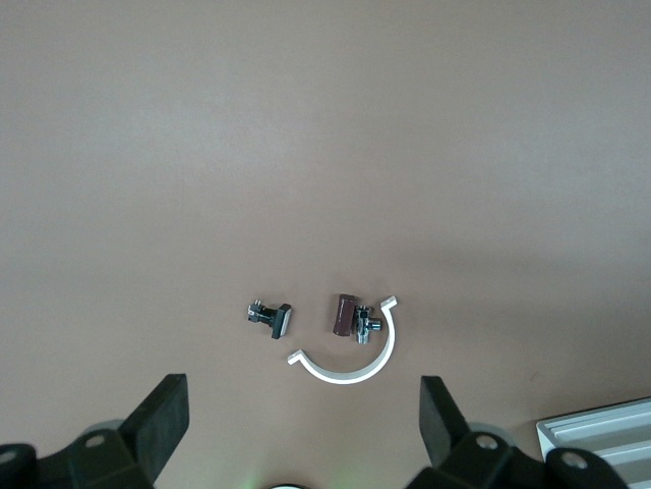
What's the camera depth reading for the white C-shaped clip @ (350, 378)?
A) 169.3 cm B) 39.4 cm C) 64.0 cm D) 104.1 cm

C)

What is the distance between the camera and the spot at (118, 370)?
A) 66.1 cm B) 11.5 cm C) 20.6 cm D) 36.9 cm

A)

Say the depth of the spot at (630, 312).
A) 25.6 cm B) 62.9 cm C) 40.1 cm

B)

